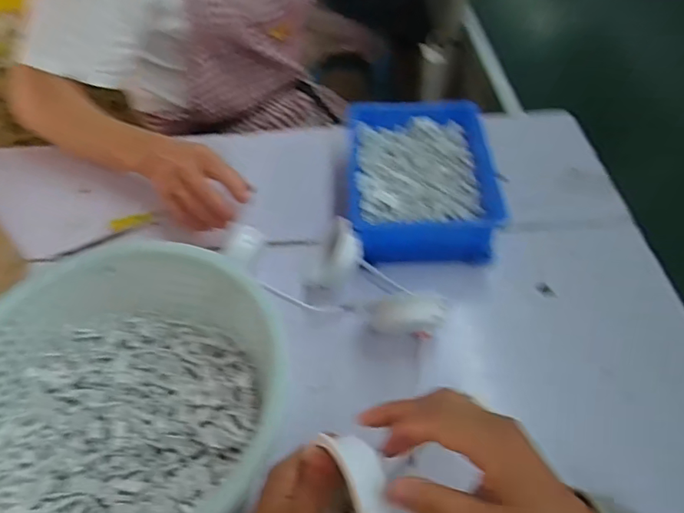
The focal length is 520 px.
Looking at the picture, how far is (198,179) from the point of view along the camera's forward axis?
528 mm

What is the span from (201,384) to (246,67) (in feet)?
1.69

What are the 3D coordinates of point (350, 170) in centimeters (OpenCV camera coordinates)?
(0.9, -9.0, 54.7)

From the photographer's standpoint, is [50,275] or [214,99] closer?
[50,275]

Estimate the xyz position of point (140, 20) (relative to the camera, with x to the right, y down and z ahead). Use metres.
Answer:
(-0.260, -0.306, 0.678)

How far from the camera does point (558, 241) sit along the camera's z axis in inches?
25.10

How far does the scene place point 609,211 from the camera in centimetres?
58.1

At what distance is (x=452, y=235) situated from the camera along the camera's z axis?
50.8cm

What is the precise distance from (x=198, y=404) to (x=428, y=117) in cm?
41.1

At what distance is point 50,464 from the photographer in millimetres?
373

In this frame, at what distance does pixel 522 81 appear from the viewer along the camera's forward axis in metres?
1.03

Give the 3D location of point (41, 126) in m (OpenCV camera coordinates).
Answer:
(-0.372, -0.161, 0.647)

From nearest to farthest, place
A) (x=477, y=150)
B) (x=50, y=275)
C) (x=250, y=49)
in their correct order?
(x=50, y=275) < (x=477, y=150) < (x=250, y=49)

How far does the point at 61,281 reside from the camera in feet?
1.44

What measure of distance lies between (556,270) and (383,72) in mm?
1294

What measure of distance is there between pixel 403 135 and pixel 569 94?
482 millimetres

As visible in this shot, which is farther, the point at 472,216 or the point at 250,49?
the point at 250,49

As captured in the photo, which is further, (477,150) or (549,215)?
(549,215)

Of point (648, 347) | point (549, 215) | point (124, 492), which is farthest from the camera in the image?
point (549, 215)

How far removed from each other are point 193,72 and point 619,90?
641 millimetres

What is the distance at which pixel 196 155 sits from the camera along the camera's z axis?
535 millimetres

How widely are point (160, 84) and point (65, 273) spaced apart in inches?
17.73

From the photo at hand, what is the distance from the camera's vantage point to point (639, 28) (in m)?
0.80
